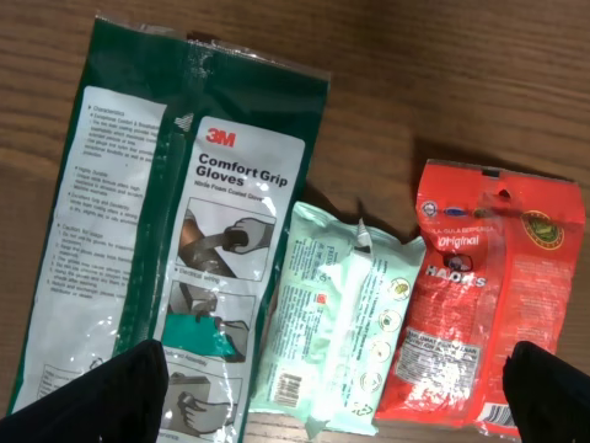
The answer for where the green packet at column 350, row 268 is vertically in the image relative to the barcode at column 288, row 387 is up.
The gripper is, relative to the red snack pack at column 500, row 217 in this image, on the left.
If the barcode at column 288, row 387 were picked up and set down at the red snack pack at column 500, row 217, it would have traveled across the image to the right.
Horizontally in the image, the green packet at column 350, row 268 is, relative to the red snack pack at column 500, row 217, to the left.
